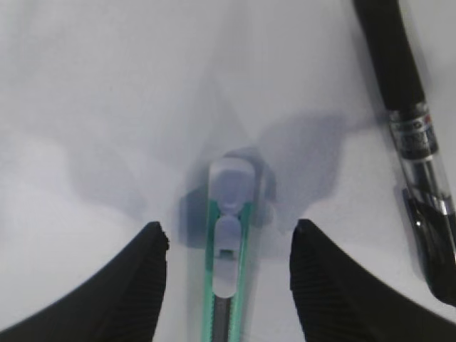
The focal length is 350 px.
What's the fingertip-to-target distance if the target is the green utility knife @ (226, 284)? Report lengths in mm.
21 millimeters
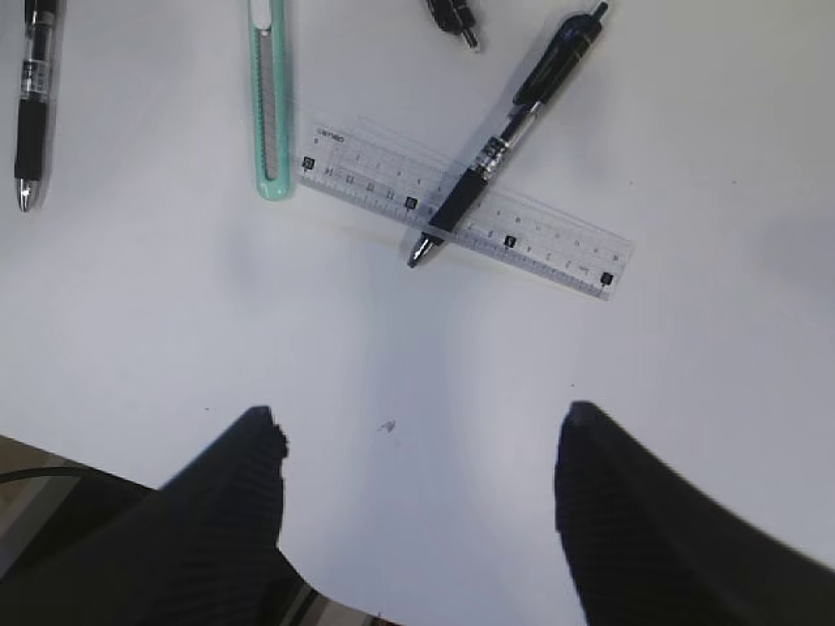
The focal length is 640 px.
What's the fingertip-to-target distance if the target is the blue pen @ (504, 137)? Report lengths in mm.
203 millimeters
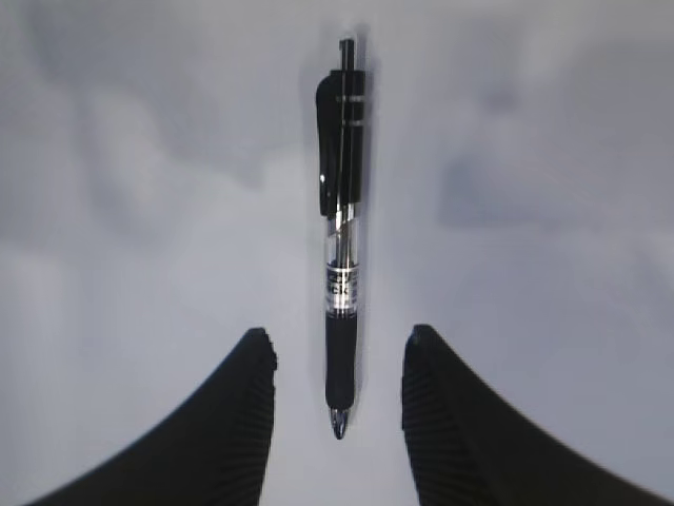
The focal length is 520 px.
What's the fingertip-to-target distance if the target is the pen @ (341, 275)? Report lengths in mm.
64 millimeters
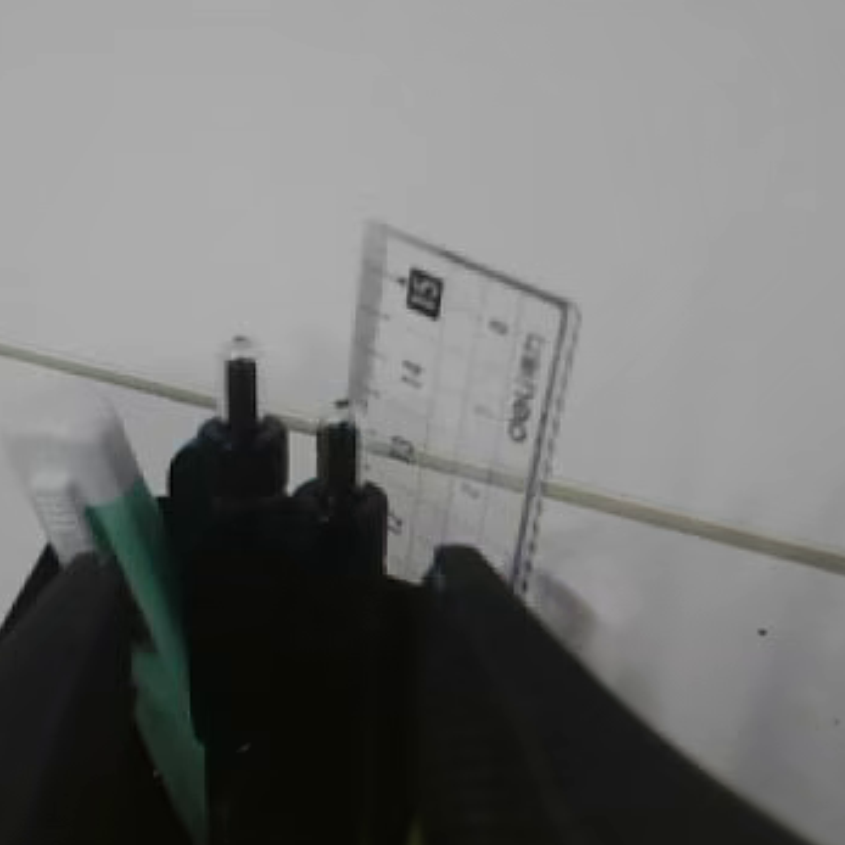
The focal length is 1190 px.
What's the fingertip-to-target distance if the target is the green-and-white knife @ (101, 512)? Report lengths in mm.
35 millimeters
